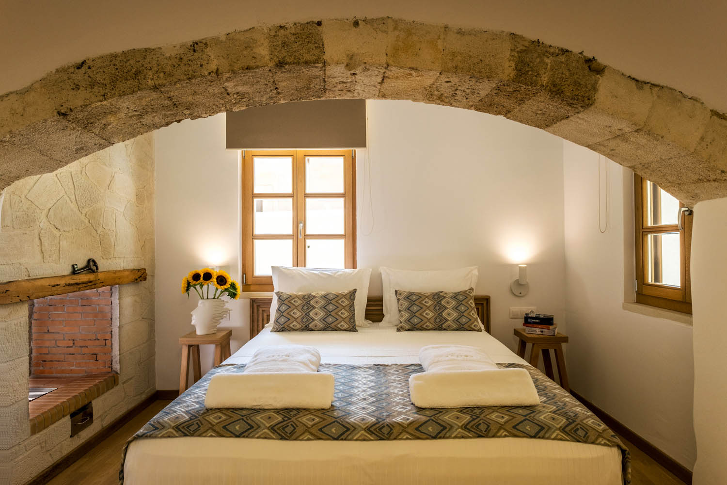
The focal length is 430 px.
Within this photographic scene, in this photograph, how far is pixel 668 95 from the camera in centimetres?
121

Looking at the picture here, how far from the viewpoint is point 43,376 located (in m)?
2.99

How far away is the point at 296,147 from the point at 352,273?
1.19 meters

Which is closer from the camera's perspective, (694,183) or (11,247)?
(694,183)

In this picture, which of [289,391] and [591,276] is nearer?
[289,391]

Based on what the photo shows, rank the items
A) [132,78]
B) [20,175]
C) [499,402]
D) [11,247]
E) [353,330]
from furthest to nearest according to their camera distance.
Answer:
[353,330]
[11,247]
[499,402]
[20,175]
[132,78]

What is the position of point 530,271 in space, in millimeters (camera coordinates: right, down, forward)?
(1466, 253, 3791)

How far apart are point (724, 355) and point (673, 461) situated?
127cm

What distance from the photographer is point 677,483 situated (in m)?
2.28

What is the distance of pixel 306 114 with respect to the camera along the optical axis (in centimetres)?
372

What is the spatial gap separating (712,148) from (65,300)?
3.67 metres

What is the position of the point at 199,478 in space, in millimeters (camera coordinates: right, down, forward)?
(-578, 831, 1521)

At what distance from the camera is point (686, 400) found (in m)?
2.31

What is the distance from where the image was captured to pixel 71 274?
2.66 m

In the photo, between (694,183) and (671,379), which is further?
(671,379)

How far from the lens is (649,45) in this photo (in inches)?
46.6

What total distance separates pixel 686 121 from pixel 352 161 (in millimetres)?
2848

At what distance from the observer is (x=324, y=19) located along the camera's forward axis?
1.11m

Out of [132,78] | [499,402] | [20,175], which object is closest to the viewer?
[132,78]

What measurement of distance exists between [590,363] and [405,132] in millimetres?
2406

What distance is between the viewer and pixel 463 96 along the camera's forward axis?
1.28 metres

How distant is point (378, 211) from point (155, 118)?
2.61m

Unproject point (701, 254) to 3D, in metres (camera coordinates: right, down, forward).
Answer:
(1.31, 0.05, 1.67)
